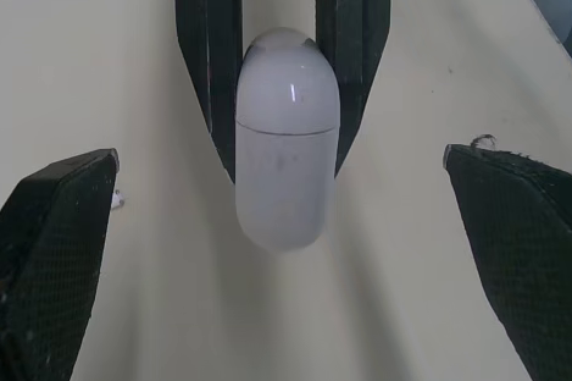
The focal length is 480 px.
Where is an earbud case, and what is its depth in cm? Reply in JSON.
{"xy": [281, 138], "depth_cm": 9.2}
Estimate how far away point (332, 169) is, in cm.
10.0
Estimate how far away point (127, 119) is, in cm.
21.6
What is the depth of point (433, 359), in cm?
14.6
